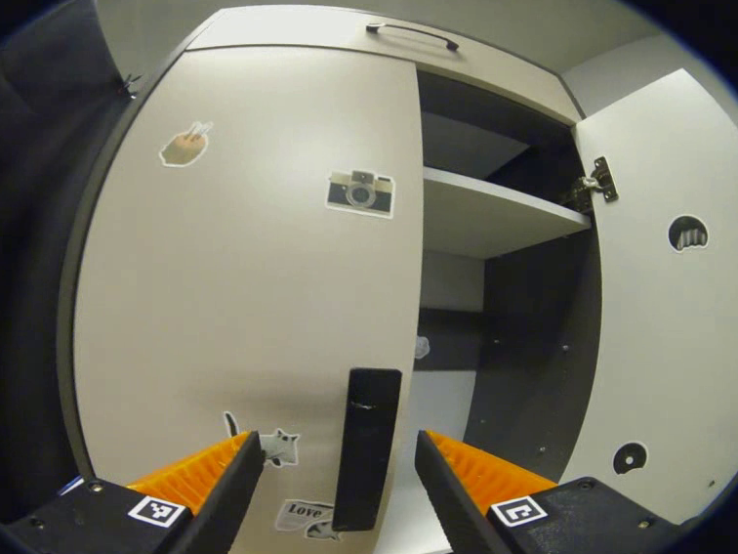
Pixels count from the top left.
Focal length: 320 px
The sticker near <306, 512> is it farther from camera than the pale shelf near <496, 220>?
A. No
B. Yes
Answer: A
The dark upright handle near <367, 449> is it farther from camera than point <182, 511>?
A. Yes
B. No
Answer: A
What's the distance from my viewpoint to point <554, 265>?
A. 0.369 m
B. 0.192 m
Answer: A
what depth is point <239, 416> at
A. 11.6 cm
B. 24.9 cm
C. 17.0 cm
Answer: C
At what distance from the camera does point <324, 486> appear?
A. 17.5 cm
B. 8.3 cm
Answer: A
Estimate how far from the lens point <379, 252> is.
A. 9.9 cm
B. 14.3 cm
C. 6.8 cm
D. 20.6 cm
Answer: D
